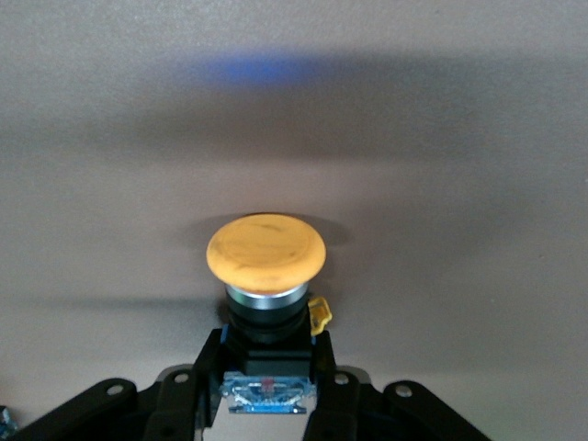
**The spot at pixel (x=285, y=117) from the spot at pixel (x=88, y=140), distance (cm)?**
6.6 centimeters.

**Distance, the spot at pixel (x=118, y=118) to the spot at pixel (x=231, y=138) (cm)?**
3.7 centimeters.

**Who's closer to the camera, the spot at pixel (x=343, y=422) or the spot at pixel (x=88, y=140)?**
The spot at pixel (x=343, y=422).

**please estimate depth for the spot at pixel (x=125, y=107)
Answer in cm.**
11.3 centimeters.

